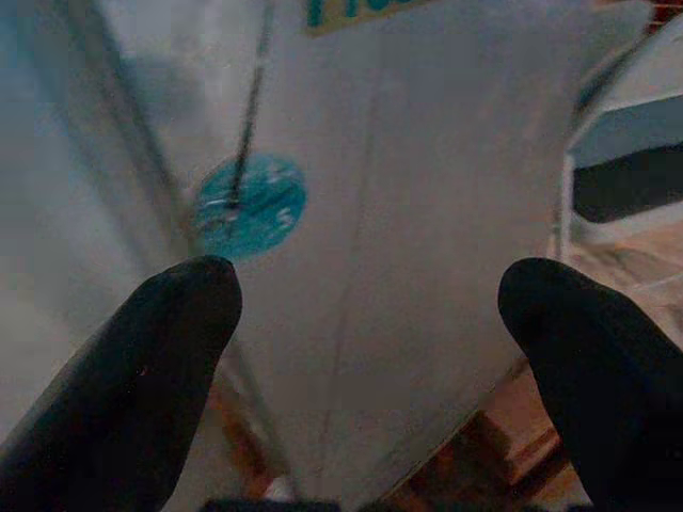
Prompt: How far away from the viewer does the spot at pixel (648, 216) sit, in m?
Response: The depth is 0.787 m.

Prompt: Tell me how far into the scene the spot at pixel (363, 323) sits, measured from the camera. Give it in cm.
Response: 35.8 cm.

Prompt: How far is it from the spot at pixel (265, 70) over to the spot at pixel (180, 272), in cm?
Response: I'd say 15.5 cm.

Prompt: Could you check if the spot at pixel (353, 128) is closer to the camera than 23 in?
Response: Yes

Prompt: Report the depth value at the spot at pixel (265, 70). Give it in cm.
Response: 20.9 cm from the camera.

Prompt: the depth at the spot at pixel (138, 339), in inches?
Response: It's 2.6 in away.

